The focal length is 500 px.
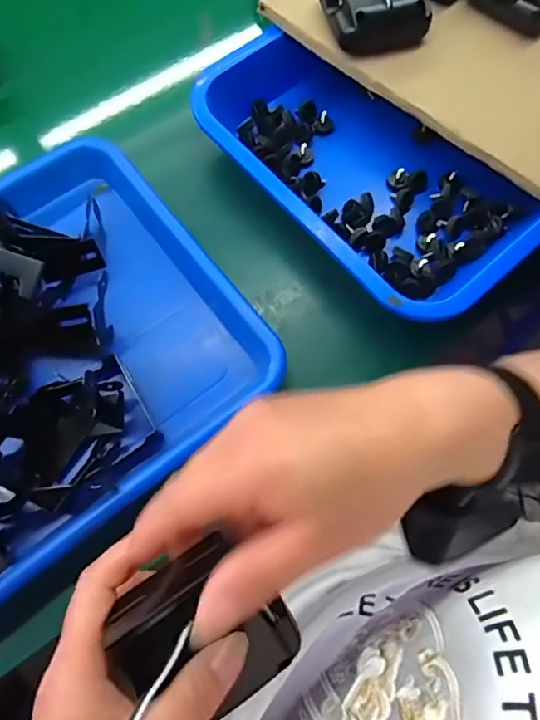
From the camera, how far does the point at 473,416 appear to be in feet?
0.693

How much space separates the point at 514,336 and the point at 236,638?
37.96 inches

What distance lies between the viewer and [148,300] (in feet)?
1.182

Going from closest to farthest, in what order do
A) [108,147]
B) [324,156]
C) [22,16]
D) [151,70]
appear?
1. [108,147]
2. [324,156]
3. [22,16]
4. [151,70]

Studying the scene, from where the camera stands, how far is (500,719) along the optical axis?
0.662 feet

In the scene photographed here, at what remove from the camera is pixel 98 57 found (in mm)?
958

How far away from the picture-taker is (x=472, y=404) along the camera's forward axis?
21.5 centimetres

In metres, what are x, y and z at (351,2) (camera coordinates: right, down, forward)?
(0.058, -0.254, 0.342)

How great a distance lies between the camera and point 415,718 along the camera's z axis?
0.216m

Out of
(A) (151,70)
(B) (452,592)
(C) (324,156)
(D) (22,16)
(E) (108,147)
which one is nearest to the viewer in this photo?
(B) (452,592)

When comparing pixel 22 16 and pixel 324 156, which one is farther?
pixel 22 16

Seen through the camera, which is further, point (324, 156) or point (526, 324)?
point (526, 324)

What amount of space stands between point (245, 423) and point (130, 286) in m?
0.199

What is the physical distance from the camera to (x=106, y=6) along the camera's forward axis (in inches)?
35.67

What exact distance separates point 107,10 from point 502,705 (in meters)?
1.136

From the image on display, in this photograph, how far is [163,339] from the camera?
0.354 metres

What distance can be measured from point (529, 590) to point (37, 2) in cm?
111.3

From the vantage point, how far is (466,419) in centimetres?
21.0

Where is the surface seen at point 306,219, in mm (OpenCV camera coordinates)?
(25, -96, 336)

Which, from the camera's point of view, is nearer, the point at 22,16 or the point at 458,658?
the point at 458,658

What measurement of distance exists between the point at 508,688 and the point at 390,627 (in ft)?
0.214

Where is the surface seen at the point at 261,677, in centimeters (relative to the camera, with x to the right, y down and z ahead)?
(-0.4, 14.3, 23.1)

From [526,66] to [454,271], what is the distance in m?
0.190
